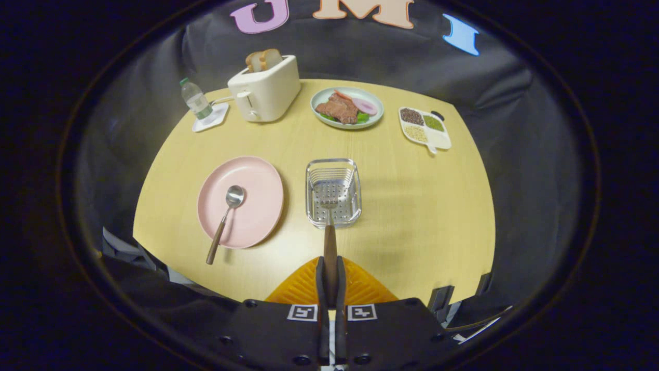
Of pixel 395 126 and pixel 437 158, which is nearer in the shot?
pixel 437 158

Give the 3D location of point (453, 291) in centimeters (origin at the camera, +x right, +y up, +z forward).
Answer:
(29.3, -28.2, 23.4)

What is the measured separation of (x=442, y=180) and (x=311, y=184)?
32.0 cm

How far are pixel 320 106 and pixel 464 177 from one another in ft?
1.500

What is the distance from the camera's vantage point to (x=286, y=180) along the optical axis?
0.354m

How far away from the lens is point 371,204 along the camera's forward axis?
1.092 ft

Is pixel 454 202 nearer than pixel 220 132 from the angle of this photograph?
Yes

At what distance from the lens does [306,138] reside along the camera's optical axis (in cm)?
40.2

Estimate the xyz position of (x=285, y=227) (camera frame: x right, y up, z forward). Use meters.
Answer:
(-0.085, -0.092, 0.311)

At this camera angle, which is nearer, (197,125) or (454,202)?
(454,202)

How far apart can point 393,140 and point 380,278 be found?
37.1 centimetres

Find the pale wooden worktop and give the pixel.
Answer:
(412,206)

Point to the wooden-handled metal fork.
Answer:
(329, 242)

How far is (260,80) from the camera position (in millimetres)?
279

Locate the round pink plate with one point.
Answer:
(258, 203)

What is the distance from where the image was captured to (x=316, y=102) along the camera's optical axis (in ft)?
1.439

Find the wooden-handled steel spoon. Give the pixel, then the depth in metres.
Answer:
(225, 219), 0.294 metres

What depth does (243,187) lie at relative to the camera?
0.340 metres

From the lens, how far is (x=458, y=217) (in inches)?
12.46

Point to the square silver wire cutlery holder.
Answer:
(333,191)

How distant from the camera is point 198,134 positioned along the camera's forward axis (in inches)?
16.65

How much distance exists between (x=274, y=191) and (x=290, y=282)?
0.259 metres
